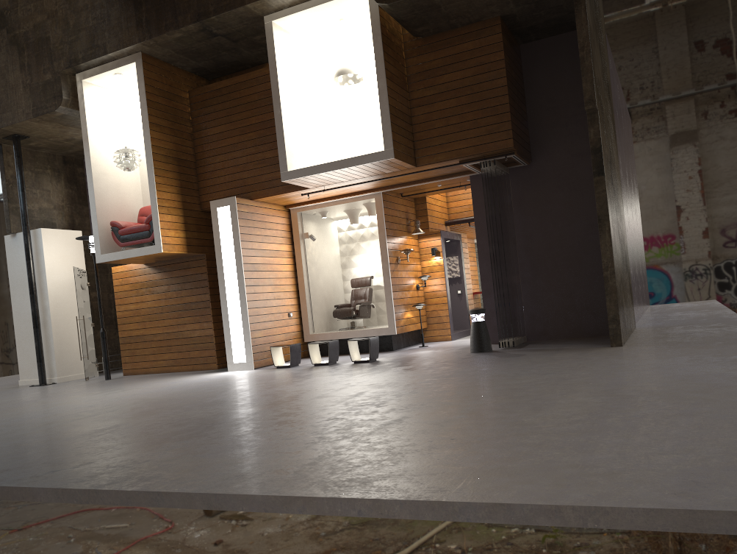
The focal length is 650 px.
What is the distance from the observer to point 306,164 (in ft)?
36.7

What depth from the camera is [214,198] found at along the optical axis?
12.4m

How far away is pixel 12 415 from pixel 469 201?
10071mm

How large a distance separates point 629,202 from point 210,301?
31.2 feet

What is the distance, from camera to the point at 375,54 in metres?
9.95

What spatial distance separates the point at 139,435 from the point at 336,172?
19.4 feet

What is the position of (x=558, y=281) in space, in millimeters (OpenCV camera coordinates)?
(3238, 78, 11067)

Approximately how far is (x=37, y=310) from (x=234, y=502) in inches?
457

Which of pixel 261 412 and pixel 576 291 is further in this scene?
pixel 576 291

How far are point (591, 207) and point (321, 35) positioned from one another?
17.9 feet

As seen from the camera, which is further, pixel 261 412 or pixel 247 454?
pixel 261 412

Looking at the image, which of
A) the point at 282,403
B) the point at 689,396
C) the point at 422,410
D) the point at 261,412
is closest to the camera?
the point at 689,396

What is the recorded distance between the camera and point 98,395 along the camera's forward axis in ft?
31.9

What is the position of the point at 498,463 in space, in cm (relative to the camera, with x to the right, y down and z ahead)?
(70, 99, 343)

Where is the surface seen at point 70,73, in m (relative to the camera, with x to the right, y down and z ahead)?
(-5.51, -3.74, 12.26)

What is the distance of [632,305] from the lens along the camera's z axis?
1143cm

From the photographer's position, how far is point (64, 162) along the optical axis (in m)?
15.1

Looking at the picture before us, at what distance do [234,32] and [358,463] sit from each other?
940cm

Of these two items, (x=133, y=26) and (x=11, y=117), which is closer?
(x=133, y=26)

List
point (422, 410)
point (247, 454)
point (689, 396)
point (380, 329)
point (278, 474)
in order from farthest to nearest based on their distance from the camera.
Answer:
point (380, 329)
point (422, 410)
point (689, 396)
point (247, 454)
point (278, 474)

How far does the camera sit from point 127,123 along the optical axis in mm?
13112

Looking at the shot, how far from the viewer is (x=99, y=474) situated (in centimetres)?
418

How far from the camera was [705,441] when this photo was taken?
3435 mm
